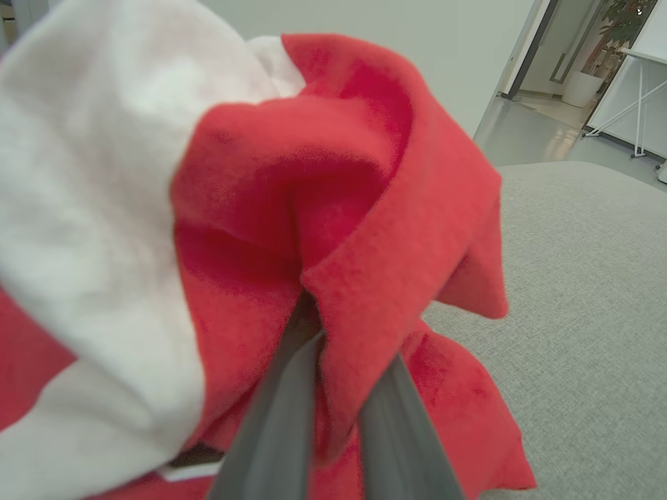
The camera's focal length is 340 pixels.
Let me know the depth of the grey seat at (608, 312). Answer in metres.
0.24 metres
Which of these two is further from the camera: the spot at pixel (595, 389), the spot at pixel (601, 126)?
the spot at pixel (601, 126)
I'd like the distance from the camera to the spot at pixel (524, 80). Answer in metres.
3.36 metres
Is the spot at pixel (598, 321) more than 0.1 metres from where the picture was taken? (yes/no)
yes
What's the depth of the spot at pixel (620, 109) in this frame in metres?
2.67 metres
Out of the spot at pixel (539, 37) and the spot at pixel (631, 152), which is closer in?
the spot at pixel (631, 152)
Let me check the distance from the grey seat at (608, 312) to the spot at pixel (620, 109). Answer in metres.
3.39 metres
